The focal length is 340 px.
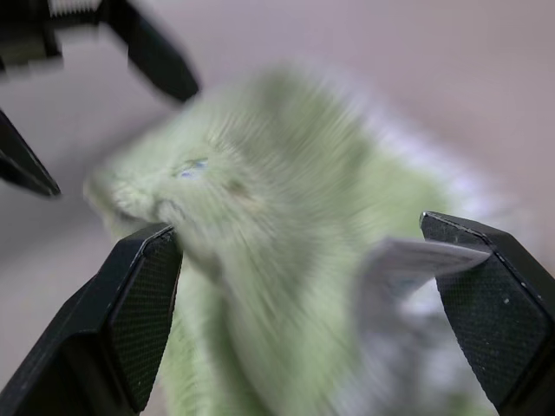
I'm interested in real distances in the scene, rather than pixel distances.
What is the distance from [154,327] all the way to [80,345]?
2.1cm

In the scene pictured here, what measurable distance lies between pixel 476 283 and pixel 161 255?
0.241ft

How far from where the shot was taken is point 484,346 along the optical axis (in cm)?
7.4

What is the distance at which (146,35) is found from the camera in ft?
0.54

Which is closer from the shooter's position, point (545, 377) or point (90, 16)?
point (545, 377)

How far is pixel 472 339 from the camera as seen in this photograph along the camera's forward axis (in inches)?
3.05

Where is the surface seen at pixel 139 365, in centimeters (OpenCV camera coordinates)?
(-2.7, 3.2, 6.9)

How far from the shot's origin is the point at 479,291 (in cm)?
7.5

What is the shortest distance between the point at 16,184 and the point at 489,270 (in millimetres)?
143

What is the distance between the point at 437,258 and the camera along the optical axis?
8.7 centimetres

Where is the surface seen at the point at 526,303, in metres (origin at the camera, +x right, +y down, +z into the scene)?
(0.047, 0.018, 0.062)

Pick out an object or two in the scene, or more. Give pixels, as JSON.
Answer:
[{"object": "cloth", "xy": [278, 235]}]

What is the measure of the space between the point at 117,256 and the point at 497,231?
84 millimetres

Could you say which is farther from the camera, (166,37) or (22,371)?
(166,37)

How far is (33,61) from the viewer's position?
0.15 meters

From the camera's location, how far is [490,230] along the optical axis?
7.8cm

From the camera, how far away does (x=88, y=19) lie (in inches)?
6.24

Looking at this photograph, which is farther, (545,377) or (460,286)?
(460,286)
